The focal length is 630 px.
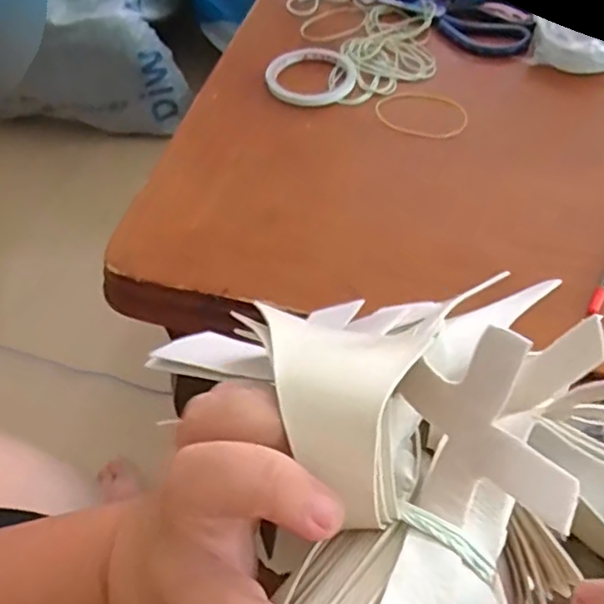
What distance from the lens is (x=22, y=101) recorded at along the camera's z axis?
4.105 ft

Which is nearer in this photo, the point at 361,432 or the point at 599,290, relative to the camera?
the point at 361,432

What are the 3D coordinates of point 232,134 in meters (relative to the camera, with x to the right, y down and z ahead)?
(-0.068, -0.164, 0.619)

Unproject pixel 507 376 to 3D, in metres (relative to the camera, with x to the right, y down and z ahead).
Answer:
(0.064, 0.023, 0.196)

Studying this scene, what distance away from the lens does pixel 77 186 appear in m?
1.357

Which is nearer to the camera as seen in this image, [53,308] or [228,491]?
[228,491]

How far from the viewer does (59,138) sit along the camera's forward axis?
132.9cm

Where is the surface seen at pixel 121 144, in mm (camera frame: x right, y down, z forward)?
(-372, -324, 1302)

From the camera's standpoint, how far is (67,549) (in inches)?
10.09

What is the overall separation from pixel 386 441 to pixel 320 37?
63.5 centimetres

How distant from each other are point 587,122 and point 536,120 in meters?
0.050

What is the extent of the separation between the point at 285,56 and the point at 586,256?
0.382 m

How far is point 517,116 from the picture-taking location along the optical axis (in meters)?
0.632

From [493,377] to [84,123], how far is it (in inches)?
49.40

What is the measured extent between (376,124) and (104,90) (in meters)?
0.740

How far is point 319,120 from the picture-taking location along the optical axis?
64.0cm

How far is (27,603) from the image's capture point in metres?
0.248

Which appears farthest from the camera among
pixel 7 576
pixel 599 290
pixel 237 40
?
pixel 237 40

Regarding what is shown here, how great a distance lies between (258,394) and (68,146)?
4.208 feet

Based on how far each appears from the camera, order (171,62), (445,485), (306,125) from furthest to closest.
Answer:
(171,62) → (306,125) → (445,485)

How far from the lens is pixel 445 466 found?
0.676 feet

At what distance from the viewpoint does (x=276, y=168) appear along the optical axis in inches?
23.63

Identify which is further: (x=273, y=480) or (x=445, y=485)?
(x=445, y=485)
